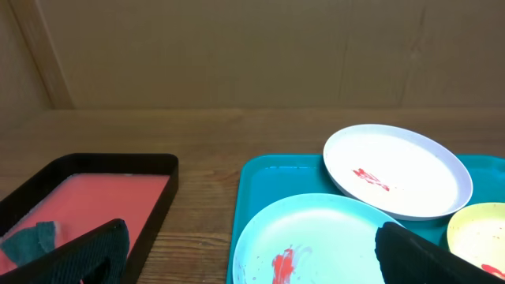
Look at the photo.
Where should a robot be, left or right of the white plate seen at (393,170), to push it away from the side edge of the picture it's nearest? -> right
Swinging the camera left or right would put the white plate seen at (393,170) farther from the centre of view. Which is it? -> left
